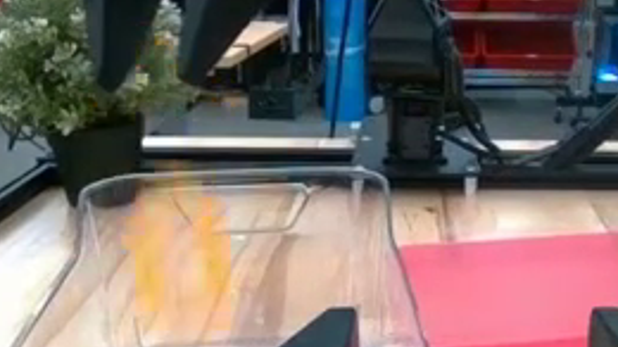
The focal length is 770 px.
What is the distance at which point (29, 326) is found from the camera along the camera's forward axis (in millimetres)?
517

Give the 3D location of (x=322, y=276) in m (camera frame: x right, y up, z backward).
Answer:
(0.011, -0.073, -0.543)

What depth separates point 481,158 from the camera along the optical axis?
76.6 centimetres

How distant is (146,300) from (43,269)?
114 mm

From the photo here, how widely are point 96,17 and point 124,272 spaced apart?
0.846 feet

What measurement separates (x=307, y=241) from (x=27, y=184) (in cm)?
32.8

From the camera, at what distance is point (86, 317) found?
1.748 feet

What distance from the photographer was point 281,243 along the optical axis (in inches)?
22.01

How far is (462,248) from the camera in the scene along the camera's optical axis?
0.450m

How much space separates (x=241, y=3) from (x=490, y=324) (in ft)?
0.824

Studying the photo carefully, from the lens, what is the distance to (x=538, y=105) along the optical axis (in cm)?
352.3

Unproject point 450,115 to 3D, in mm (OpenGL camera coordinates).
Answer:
(146, 59, -778)

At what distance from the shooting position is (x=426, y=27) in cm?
69.4

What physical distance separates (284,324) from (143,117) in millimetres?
290

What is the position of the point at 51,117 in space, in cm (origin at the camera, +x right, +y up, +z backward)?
(-21.1, 4.5, -67.6)

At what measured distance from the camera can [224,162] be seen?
833 mm

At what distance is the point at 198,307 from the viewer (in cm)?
53.3

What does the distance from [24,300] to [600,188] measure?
1.733 ft
